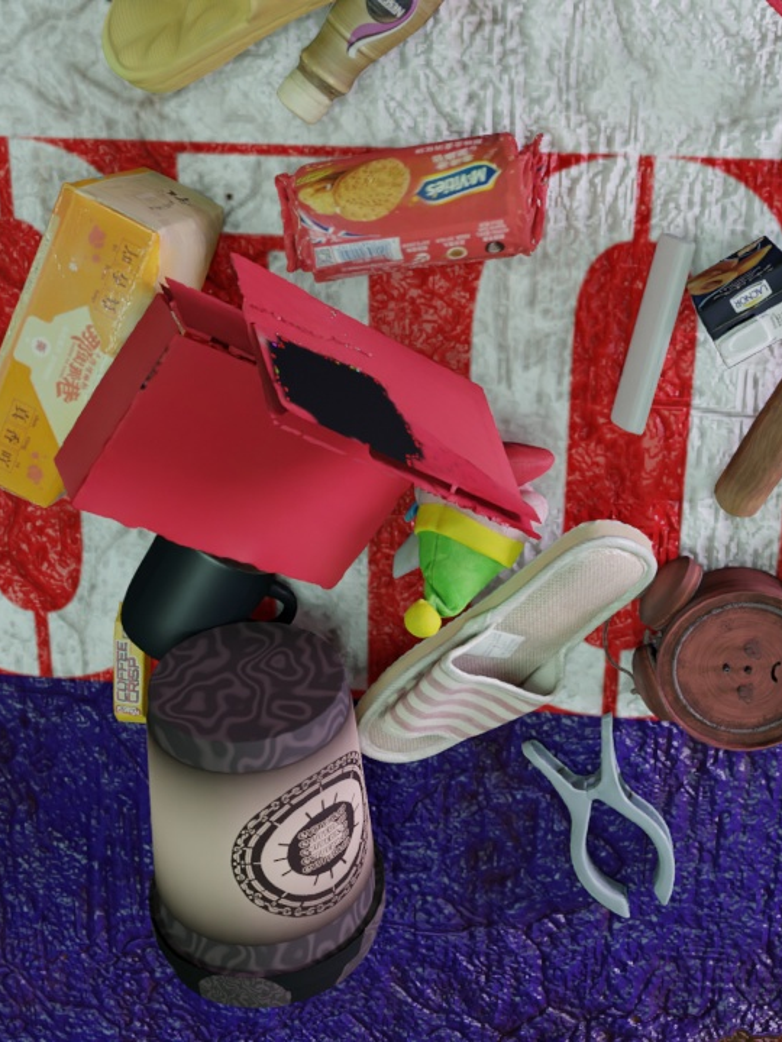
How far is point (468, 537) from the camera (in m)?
0.846
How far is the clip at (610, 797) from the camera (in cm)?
99.5
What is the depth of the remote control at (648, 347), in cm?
87.4
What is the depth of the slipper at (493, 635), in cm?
91.6
